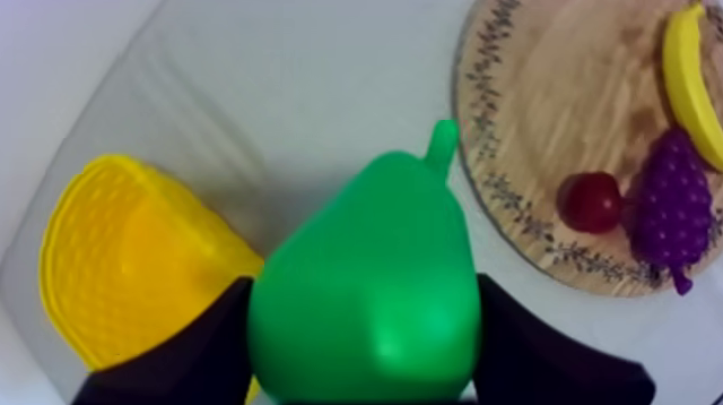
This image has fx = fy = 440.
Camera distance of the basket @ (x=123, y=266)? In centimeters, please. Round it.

41 cm

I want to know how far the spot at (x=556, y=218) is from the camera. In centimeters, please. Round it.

35 cm

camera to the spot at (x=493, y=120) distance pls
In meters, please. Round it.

0.35 m

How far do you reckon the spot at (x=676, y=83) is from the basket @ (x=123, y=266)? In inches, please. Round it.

22 in

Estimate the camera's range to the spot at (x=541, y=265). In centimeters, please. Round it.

35 cm

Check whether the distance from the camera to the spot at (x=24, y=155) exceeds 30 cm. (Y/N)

Y

